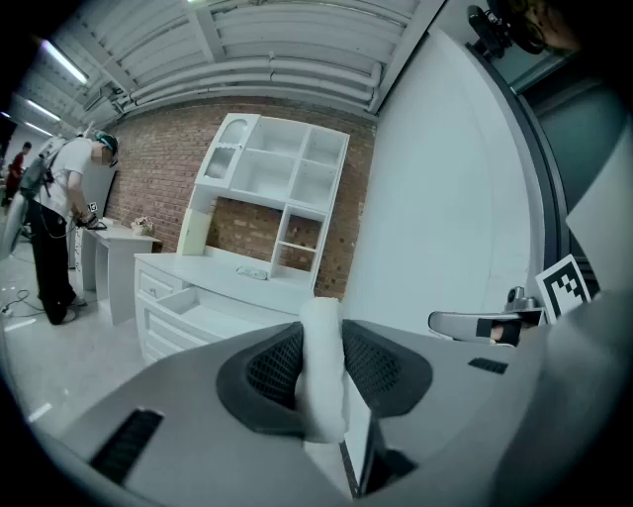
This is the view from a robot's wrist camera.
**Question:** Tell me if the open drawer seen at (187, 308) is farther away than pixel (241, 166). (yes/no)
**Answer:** no

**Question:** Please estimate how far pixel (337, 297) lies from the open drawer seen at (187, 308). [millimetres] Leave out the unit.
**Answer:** 1056

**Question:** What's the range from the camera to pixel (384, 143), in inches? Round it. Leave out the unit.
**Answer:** 42

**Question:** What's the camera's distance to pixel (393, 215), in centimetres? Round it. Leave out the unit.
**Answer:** 80

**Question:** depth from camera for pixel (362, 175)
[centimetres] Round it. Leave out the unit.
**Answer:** 125

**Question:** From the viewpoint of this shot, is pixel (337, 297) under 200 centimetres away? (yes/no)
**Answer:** yes

